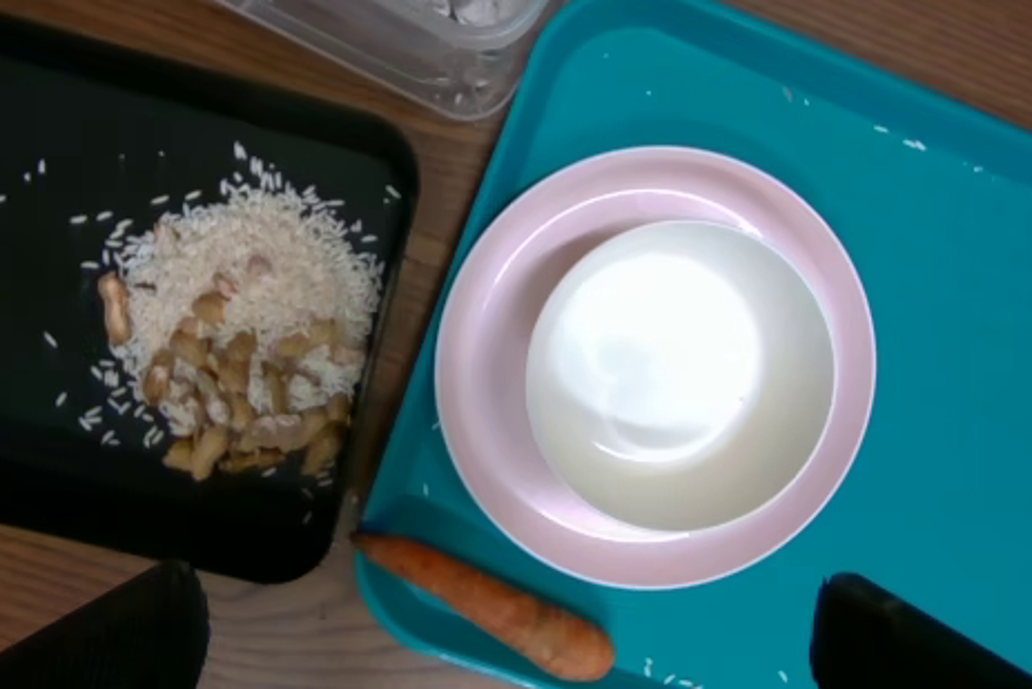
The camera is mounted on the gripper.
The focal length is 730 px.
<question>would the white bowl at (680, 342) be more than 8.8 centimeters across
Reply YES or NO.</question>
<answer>YES</answer>
